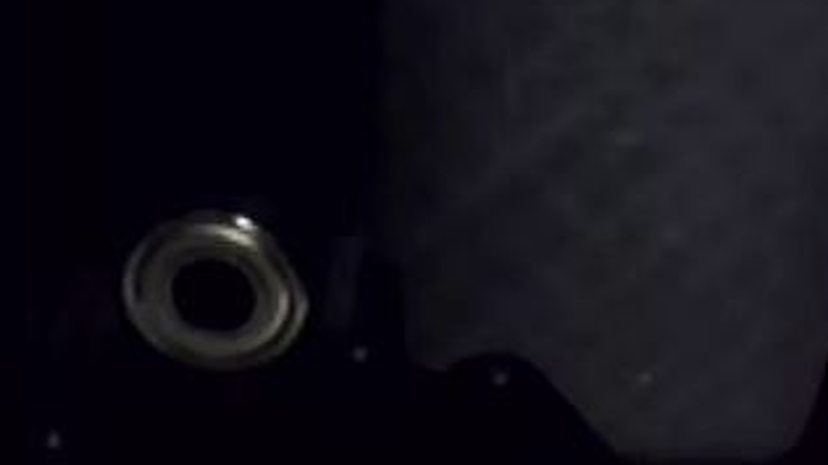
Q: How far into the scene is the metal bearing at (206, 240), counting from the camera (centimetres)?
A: The z-distance from the camera to the metal bearing at (206, 240) is 17.8 cm.
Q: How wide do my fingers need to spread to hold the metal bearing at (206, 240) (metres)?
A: A grasp on the metal bearing at (206, 240) requires a jaw opening of about 0.034 m.
